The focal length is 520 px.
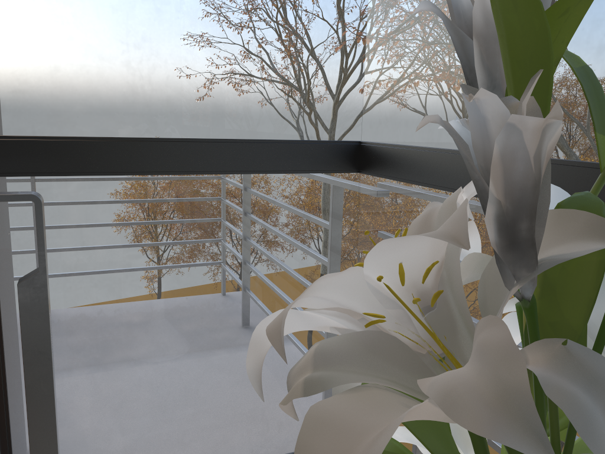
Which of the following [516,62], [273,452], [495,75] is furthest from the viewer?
[273,452]

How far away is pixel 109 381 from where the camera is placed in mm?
5630

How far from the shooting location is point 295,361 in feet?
21.6

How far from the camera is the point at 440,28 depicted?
12.5 meters

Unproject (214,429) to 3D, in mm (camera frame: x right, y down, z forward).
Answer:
(-965, 2282, 5760)

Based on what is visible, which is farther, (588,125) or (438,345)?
(588,125)

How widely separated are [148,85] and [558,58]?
370 cm

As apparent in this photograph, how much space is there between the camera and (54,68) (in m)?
3.28

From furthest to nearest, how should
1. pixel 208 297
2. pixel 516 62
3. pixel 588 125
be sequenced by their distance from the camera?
pixel 588 125
pixel 208 297
pixel 516 62

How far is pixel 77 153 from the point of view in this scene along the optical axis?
4.11 feet

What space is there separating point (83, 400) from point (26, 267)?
2744 mm

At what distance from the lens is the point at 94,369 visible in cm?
581

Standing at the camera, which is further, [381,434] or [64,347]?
[64,347]

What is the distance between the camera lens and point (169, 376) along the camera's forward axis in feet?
20.1

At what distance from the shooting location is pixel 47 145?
122cm

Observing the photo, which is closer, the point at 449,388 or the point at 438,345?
the point at 449,388

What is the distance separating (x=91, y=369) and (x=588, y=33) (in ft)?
18.7

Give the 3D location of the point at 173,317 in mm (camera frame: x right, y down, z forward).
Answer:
(-1650, 1224, 6728)

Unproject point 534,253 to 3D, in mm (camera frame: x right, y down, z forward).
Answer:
(109, 15, 245)

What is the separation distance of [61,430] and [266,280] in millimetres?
2924

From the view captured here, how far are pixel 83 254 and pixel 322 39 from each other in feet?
7.88

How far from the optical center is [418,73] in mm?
14169

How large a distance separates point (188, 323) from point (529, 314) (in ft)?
22.2
